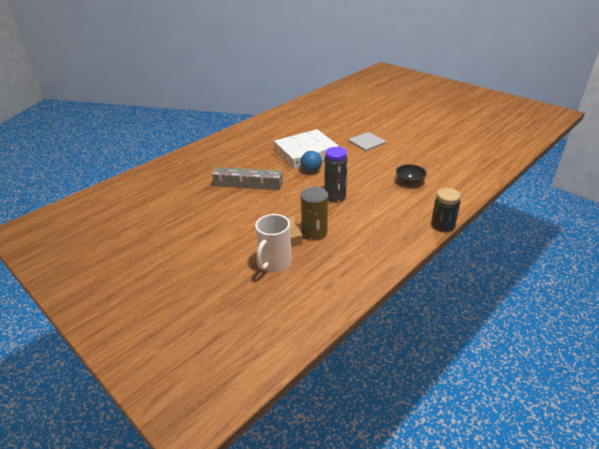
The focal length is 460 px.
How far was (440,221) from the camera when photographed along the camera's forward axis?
1156 mm

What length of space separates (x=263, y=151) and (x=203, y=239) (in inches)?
18.90

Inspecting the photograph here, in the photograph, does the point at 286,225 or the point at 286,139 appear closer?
the point at 286,225

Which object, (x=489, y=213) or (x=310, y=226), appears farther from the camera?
(x=489, y=213)

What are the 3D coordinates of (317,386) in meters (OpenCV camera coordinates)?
(0.072, 0.642, 1.835)

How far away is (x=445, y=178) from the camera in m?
1.38

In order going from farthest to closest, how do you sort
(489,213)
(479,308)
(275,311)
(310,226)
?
(489,213)
(479,308)
(310,226)
(275,311)

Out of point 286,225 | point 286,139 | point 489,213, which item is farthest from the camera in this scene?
point 489,213

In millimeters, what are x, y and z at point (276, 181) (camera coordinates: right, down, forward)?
(-66, -125, 1333)

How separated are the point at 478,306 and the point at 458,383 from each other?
448mm

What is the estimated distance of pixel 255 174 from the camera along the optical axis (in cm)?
134.6

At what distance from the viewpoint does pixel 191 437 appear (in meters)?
0.77

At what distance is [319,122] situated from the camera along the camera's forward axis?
1710mm

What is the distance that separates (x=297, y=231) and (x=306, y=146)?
17.06 inches

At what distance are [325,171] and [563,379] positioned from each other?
135.8 cm

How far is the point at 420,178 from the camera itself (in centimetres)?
136.0

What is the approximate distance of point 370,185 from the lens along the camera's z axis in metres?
1.36

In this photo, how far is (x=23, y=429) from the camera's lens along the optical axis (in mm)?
1729

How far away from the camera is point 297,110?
1.80 metres

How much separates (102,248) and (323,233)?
1.822ft

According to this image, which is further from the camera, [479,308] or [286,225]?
[479,308]

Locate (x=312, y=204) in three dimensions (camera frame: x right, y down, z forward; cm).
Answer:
(3.0, -4.7, 109.4)

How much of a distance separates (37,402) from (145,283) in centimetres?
116.0
